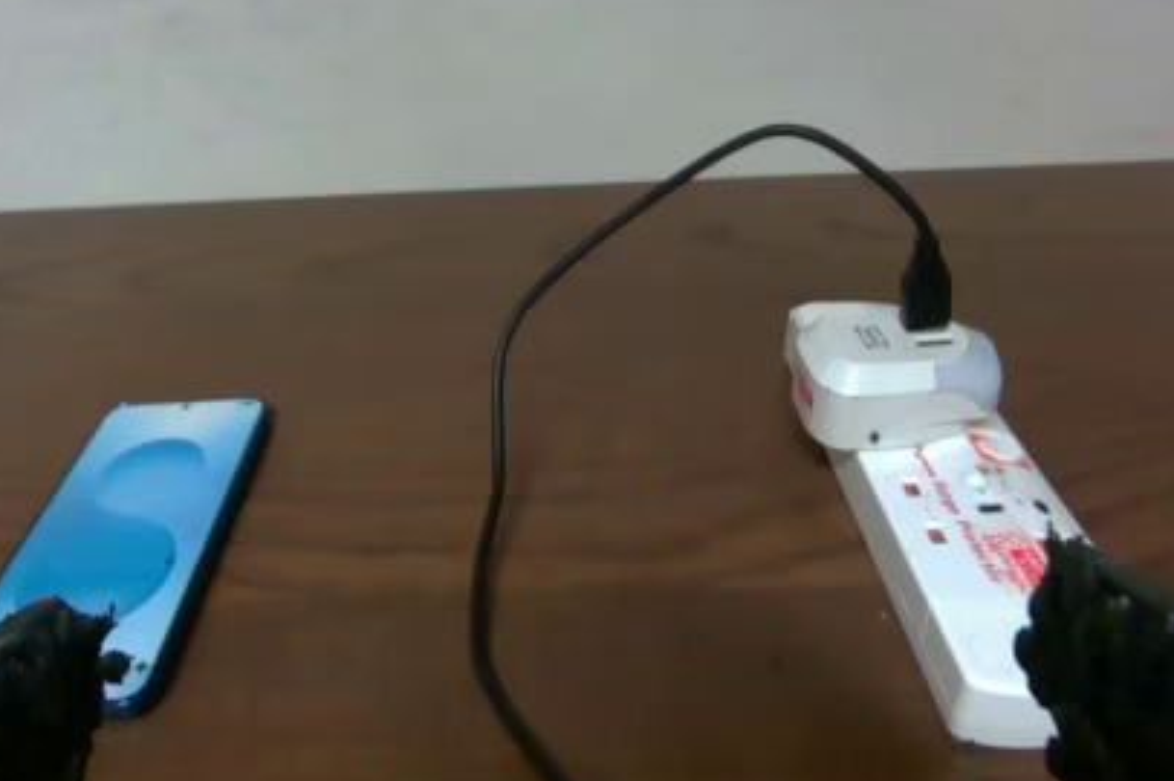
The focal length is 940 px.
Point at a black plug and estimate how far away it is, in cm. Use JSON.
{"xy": [923, 279], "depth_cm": 34.1}
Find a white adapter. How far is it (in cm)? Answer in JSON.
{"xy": [955, 507], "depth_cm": 31.4}
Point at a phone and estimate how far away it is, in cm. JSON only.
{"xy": [120, 548], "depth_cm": 33.1}
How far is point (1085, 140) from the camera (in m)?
0.609
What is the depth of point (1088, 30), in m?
0.575
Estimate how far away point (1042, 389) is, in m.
0.405
